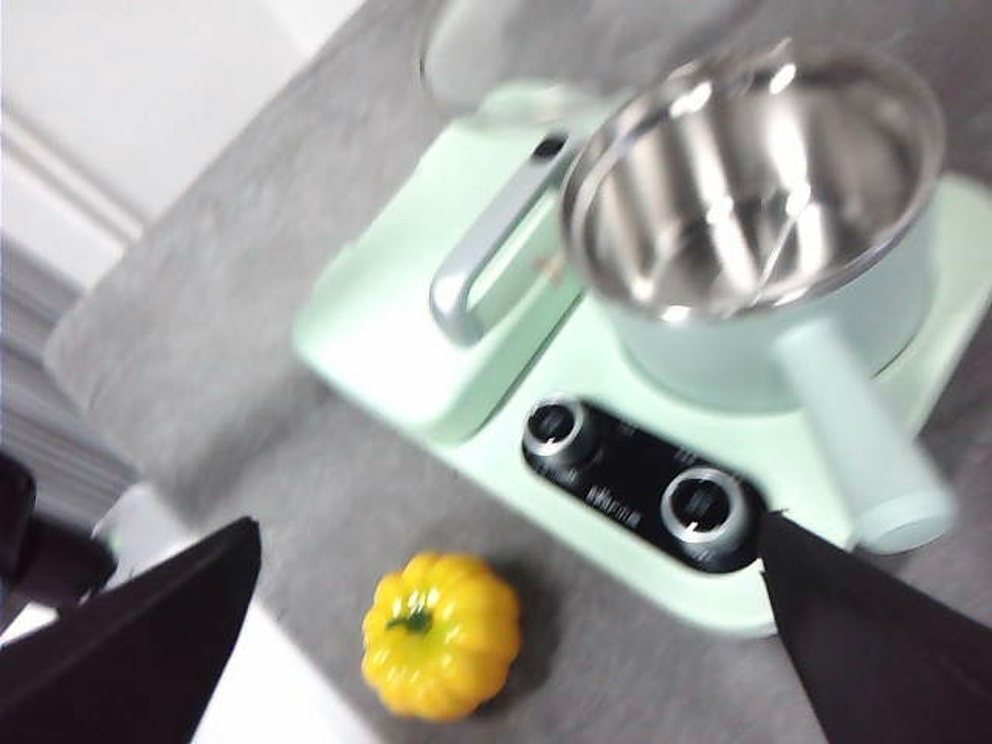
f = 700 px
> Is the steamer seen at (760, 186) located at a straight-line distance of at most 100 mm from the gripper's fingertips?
No
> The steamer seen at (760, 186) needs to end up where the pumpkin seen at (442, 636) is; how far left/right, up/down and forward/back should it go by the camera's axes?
146 mm left / 214 mm down / 25 mm forward
